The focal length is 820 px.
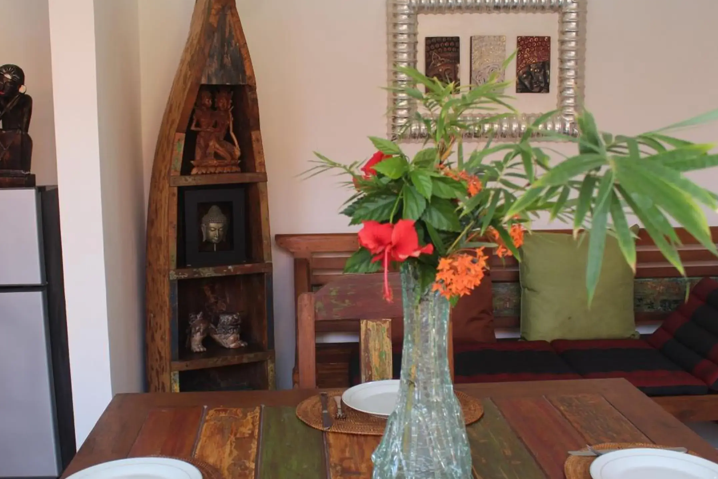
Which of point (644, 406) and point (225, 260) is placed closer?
point (644, 406)

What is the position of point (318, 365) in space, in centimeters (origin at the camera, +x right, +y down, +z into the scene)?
(-17, 51, 335)

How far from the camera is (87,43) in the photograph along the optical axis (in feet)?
8.59

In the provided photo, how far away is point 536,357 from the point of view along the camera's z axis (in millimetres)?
3149

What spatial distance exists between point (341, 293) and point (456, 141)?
2.93 ft

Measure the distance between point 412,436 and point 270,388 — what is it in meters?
2.02

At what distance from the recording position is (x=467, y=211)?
117 cm

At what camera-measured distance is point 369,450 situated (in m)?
1.58

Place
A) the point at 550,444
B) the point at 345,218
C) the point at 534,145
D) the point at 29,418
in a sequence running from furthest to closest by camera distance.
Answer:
the point at 345,218
the point at 29,418
the point at 550,444
the point at 534,145

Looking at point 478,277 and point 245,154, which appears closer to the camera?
point 478,277

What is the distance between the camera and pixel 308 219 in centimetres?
359

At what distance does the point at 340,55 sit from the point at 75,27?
4.02 feet

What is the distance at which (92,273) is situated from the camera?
2701mm

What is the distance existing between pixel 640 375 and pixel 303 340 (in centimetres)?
146

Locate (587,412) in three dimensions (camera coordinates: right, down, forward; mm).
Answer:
(491, 374, 1795)

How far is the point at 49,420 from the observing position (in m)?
2.93

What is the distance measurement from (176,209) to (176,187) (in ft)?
0.28

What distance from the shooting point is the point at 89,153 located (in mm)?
2657

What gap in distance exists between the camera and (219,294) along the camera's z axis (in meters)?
3.48

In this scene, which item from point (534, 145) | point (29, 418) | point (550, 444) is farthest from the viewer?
point (29, 418)

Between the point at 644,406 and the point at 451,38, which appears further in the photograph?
the point at 451,38

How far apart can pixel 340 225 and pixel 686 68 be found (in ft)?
5.43

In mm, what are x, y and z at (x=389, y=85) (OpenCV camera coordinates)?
(124, -642, 3452)
